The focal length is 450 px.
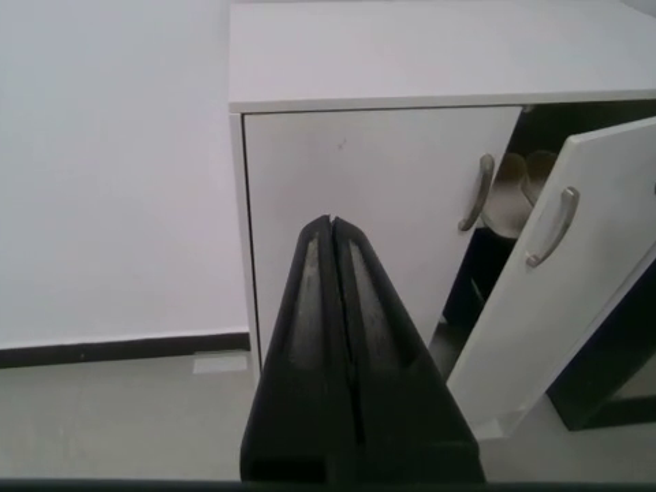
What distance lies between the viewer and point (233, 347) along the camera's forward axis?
39.02 inches

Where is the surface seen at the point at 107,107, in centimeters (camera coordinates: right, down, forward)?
(-29.5, -18.5, 58.3)

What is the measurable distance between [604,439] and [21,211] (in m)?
1.17

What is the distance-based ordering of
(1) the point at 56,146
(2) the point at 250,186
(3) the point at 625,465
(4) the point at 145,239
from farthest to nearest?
1. (3) the point at 625,465
2. (4) the point at 145,239
3. (1) the point at 56,146
4. (2) the point at 250,186

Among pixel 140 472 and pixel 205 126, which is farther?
pixel 140 472

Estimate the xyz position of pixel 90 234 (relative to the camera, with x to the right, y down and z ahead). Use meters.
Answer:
(-0.394, -0.019, 0.719)

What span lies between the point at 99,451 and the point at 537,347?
797mm

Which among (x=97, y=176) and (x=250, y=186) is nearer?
(x=250, y=186)

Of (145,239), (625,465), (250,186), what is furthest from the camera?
(625,465)

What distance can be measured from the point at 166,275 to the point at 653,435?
3.417 ft

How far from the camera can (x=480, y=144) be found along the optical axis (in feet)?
1.29

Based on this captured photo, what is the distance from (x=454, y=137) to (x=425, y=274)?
175mm

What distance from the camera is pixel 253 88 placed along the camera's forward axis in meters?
0.33

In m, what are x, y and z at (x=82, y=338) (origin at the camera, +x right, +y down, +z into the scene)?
(-0.511, 0.192, 0.898)

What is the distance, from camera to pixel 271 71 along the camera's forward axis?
0.35 meters

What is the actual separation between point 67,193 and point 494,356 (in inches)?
25.77

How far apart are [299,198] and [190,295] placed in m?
0.55

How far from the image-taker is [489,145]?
0.40m

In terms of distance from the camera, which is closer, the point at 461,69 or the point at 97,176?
the point at 461,69

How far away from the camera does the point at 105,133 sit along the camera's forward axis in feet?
1.99

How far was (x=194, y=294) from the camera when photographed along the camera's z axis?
863 mm

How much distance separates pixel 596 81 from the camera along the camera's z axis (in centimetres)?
39.5

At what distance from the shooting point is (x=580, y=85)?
1.266 ft
